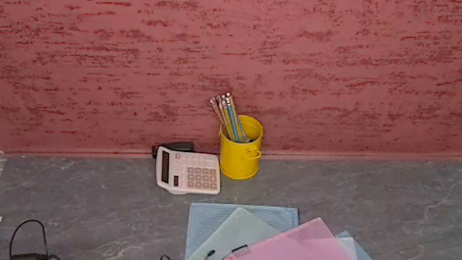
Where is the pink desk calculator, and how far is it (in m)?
(182, 169), 1.177 m
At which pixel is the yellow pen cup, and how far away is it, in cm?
(239, 162), 115.9 cm
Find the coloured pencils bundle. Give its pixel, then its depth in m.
(223, 104), 1.097 m
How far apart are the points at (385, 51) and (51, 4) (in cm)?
65.2
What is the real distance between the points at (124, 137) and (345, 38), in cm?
54.1
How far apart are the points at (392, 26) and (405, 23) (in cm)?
2.3
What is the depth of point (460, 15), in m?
0.978
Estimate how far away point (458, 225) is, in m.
1.117
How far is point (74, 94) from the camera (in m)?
1.120
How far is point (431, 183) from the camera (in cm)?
119.3
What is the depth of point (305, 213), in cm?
113.6
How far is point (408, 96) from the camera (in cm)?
112.3
